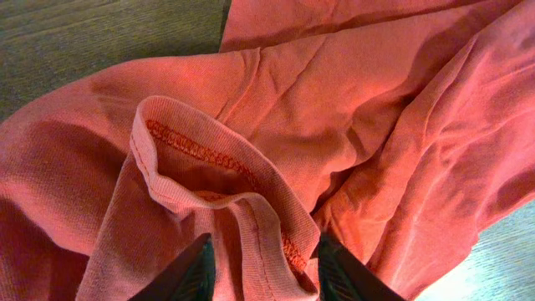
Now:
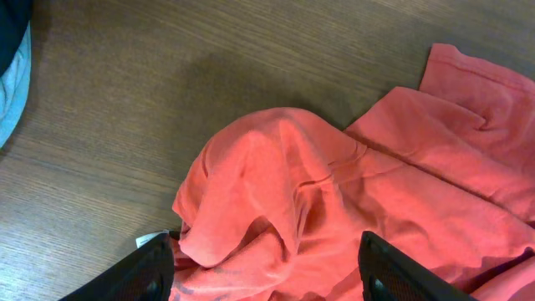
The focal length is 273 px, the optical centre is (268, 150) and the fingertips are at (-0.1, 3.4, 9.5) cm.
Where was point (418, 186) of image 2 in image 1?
[366, 52]
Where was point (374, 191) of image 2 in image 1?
[309, 103]
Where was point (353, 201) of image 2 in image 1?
[291, 136]
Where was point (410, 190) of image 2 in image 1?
[359, 66]
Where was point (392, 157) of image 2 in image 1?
[306, 38]
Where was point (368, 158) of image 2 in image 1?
[271, 62]
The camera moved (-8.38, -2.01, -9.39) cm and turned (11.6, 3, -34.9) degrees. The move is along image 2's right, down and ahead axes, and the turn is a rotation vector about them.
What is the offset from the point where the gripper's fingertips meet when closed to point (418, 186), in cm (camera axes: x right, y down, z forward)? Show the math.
Match in image 1: (366, 52)
Lens distortion: small
Without the rotation = (366, 52) rotated by (-11.6, -3, 34.9) degrees = (369, 174)
Parallax in x = 369 − 418 = -49 px
Pixels from centre = 369 − 268 = 101 px
Depth = (focal length × move right − pixels from centre × move ahead) ÷ parallax = (273 × (-8.38) − 101 × (-9.39)) ÷ (-49) = (-2287.74 − (-948.39)) ÷ (-49) = -1339.35 ÷ (-49) = 27.3 cm
Right of the camera = (x − centre x) × depth ÷ focal length = (418 − 268) × 27.3 ÷ 273 = 15.0 cm
Down from the camera = (y − centre y) × depth ÷ focal length = (186 − 150) × 27.3 ÷ 273 = 3.6 cm
Offset = (right, down, depth) − fingertips = (15.0, 3.6, 27.3) − (-0.1, 3.4, 9.5) = (15.1, 0.2, 17.8) cm
Is that point where the fingertips would close? no
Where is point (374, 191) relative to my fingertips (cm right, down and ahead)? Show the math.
Match in image 1: (309, 103)
Lens distortion: small
Without the rotation = (309, 103) rotated by (-11.6, -3, 34.9) degrees = (298, 183)
Parallax in x = 298 − 374 = -76 px
Pixels from centre = 298 − 268 = 30 px
Depth = (focal length × move right − pixels from centre × move ahead) ÷ parallax = (273 × (-8.38) − 30 × (-9.39)) ÷ (-76) = (-2287.74 − (-281.7)) ÷ (-76) = -2006.04 ÷ (-76) = 26.4 cm
Right of the camera = (x − centre x) × depth ÷ focal length = (374 − 268) × 26.4 ÷ 273 = 10.3 cm
Down from the camera = (y − centre y) × depth ÷ focal length = (191 − 150) × 26.4 ÷ 273 = 4.0 cm
Offset = (right, down, depth) − fingertips = (10.3, 4.0, 26.4) − (-0.1, 3.4, 9.5) = (10.4, 0.6, 16.9) cm
Is that point where the fingertips would close? no
